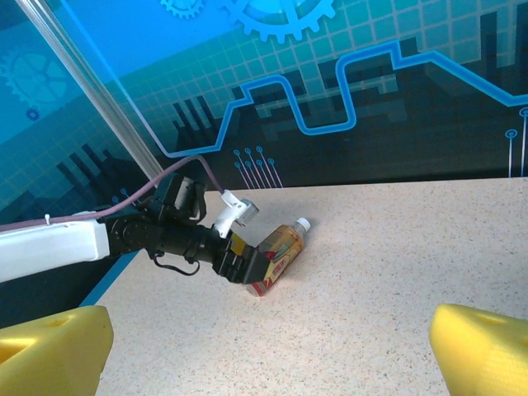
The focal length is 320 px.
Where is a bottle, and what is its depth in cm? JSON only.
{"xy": [283, 245], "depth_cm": 61.5}
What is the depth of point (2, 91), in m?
0.739
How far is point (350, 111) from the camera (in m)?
0.660
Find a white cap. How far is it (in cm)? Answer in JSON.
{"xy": [303, 222], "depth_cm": 67.1}
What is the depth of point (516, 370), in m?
0.064
